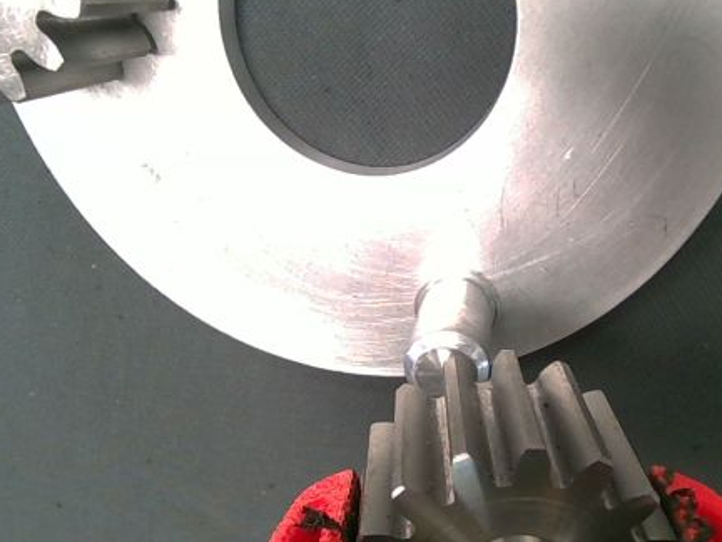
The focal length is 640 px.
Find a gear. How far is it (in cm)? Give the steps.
Location: (515, 536)
Endpoints: (361, 514), (668, 526)
Size in the image = √((668 − 361)² + (526 − 514)²) = 307 px
Real size ≈ 3.8 cm
Distance = focal length × real size ÷ size in the image = 640 × 3.8 ÷ 307 = 7.9 cm
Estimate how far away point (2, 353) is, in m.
0.16
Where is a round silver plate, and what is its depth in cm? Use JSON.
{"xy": [612, 139], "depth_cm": 11.9}
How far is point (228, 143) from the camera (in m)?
0.12
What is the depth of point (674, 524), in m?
0.08
